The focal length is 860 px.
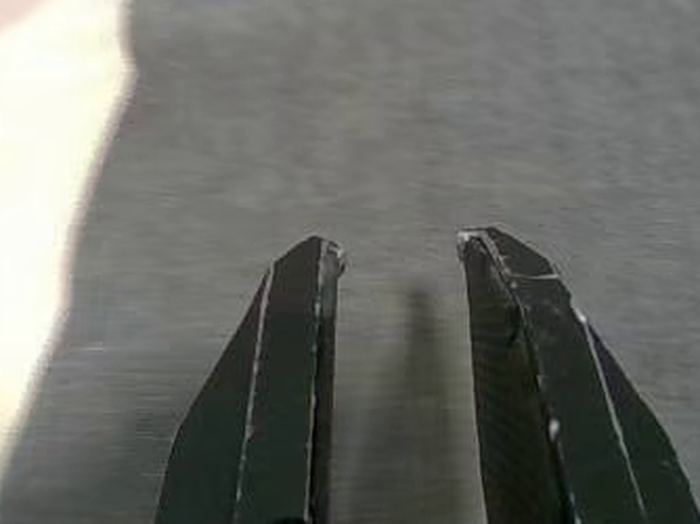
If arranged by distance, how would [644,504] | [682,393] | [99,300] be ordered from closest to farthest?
[644,504] < [682,393] < [99,300]

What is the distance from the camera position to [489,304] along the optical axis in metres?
0.099

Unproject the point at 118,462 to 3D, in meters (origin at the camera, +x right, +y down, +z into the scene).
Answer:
(-0.039, 0.033, 0.149)

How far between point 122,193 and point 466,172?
2.67 inches

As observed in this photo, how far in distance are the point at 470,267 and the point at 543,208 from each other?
4.0 cm

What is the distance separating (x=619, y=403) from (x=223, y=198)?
0.096 m

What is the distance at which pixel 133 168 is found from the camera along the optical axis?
0.558ft

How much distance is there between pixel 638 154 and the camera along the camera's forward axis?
0.482ft

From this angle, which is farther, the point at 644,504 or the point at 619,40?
the point at 619,40

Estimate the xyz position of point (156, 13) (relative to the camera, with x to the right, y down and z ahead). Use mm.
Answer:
(-43, -56, 187)

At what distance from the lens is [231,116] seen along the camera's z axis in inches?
6.48

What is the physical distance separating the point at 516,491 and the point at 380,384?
0.197 feet

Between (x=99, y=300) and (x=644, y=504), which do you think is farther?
(x=99, y=300)

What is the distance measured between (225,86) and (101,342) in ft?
0.177

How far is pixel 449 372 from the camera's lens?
0.468ft

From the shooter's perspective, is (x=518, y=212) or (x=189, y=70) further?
(x=189, y=70)

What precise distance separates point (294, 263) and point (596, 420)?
39mm

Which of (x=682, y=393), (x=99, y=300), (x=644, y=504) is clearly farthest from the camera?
(x=99, y=300)

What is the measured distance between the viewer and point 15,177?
0.252 meters

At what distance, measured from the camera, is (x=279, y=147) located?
158 millimetres

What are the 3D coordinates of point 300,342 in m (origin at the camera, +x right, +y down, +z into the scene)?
(-0.005, 0.008, 0.085)

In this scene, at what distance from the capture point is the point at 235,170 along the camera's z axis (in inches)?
6.28

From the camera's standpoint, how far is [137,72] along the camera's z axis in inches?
7.08
